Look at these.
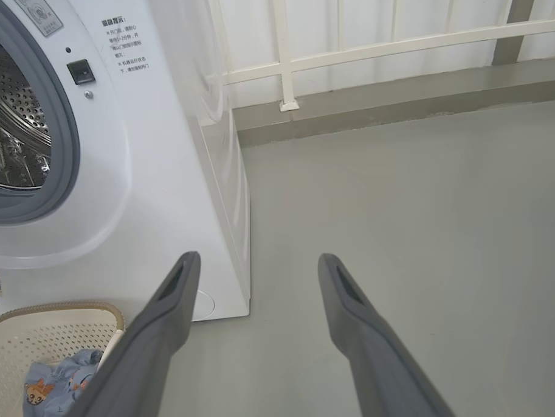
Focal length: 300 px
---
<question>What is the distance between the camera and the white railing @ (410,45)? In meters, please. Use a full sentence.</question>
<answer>Seen from the camera, the white railing @ (410,45) lies at a depth of 1.049 meters.</answer>
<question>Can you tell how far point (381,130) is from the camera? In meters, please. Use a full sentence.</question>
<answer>Point (381,130) sits 1.041 meters from the camera.</answer>
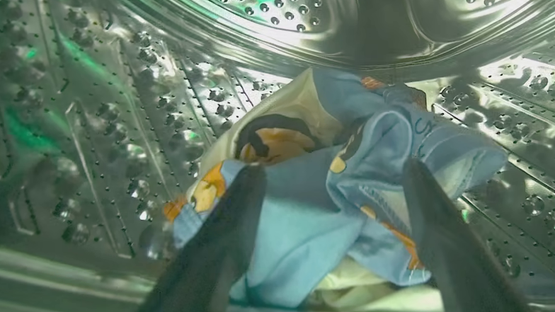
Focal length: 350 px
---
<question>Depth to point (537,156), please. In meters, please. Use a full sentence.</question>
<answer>The range from the camera to point (537,156) is 0.213 meters.</answer>
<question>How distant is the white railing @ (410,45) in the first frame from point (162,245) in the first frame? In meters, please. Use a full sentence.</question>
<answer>The real-world distance between point (162,245) in the first frame and the white railing @ (410,45) in the first frame is approximately 1.071 meters.</answer>
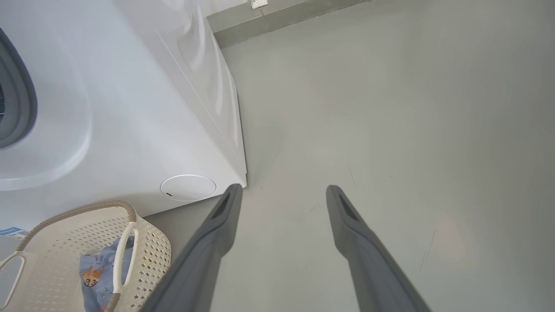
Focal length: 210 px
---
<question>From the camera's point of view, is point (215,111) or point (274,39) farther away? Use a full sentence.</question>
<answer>Between point (274,39) and point (215,111), the more distant from the lens is point (274,39).</answer>
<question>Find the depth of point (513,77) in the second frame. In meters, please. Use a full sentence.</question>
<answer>The distance from the camera to point (513,77) in the second frame is 0.248 meters.</answer>
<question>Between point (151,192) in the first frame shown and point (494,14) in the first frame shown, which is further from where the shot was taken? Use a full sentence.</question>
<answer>When point (494,14) in the first frame shown and point (151,192) in the first frame shown are compared by camera distance, the farther is point (494,14) in the first frame shown.</answer>
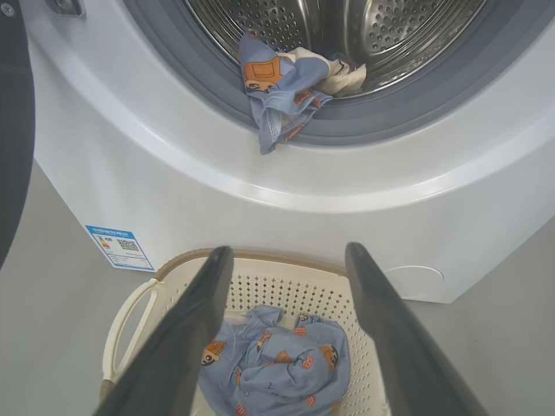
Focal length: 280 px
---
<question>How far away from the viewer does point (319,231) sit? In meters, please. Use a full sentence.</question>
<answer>The depth of point (319,231) is 0.349 meters.</answer>
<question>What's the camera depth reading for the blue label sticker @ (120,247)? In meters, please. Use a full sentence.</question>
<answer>The blue label sticker @ (120,247) lies at roughly 0.428 meters from the camera.</answer>
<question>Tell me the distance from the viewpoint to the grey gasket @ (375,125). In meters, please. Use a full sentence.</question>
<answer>In camera coordinates, the grey gasket @ (375,125) has a depth of 0.253 meters.</answer>
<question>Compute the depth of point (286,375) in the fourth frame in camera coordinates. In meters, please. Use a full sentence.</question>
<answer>In camera coordinates, point (286,375) in the fourth frame has a depth of 0.353 meters.</answer>
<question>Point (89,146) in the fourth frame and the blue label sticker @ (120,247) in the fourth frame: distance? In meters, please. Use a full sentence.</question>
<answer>The real-world distance between point (89,146) in the fourth frame and the blue label sticker @ (120,247) in the fourth frame is approximately 0.191 meters.</answer>
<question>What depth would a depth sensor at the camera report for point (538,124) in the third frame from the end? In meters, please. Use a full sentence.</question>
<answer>From the lens, point (538,124) in the third frame from the end is about 0.221 meters away.</answer>
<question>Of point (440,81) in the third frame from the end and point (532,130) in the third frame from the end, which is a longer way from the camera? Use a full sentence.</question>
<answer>Comparing how far point (440,81) in the third frame from the end and point (532,130) in the third frame from the end are from the camera, the farther is point (440,81) in the third frame from the end.</answer>
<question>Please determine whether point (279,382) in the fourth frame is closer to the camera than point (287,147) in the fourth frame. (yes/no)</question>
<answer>no</answer>
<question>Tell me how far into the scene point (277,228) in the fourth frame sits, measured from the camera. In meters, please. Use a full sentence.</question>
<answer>Point (277,228) in the fourth frame appears at a camera distance of 0.352 meters.</answer>
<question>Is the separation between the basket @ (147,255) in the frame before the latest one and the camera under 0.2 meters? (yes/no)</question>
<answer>no</answer>
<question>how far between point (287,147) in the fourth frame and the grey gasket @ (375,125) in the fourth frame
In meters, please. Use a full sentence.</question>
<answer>Point (287,147) in the fourth frame and the grey gasket @ (375,125) in the fourth frame sit about 0.087 meters from each other.</answer>
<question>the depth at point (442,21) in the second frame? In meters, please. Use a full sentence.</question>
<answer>From the lens, point (442,21) in the second frame is about 0.277 meters away.</answer>
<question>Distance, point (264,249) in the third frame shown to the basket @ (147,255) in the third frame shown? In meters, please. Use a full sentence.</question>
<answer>The basket @ (147,255) in the third frame shown lies at a distance from point (264,249) in the third frame shown of about 0.202 meters.</answer>
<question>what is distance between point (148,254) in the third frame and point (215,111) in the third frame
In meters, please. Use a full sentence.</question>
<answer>The distance of point (148,254) in the third frame from point (215,111) in the third frame is about 0.276 meters.</answer>
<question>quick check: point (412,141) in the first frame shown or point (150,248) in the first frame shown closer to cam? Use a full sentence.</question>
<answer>Of point (150,248) in the first frame shown and point (412,141) in the first frame shown, the one nearer the lens is point (150,248) in the first frame shown.</answer>
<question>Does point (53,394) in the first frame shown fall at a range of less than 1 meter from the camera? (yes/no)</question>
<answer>yes</answer>
